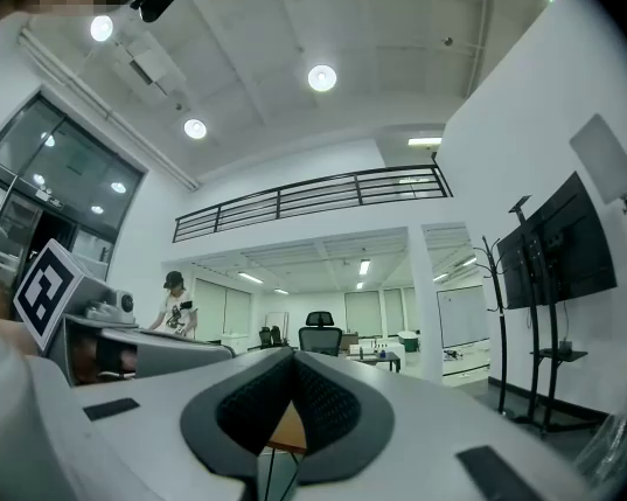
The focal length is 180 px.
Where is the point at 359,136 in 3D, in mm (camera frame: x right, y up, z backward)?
(1028, 2519, -3541)

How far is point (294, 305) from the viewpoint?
6.452 metres

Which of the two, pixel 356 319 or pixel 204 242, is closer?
pixel 204 242

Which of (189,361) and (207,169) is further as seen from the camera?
(207,169)

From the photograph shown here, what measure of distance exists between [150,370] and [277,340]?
20.486 feet

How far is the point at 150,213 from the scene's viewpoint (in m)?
3.181

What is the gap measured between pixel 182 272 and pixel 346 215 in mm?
4285

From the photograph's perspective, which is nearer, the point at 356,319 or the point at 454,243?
the point at 454,243

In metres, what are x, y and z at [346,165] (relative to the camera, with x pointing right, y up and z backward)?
(0.664, 1.699, -3.368)

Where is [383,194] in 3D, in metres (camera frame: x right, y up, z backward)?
(1.180, 0.947, -2.856)

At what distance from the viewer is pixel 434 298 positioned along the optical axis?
200.7cm

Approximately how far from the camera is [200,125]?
9.511 feet

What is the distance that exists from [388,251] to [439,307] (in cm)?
164.4

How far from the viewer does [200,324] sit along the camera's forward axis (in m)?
4.357

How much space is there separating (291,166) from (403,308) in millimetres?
5846

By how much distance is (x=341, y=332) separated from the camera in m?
1.894

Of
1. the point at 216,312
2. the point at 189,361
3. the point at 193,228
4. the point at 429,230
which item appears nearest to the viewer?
the point at 189,361

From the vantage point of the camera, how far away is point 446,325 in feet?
7.236

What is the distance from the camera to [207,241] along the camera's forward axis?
10.457 ft

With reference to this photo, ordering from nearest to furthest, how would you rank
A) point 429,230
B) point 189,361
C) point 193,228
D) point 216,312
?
point 189,361
point 429,230
point 193,228
point 216,312

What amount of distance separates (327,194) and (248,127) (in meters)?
2.735

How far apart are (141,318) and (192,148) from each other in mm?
4458

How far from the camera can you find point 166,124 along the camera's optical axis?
117.97 inches
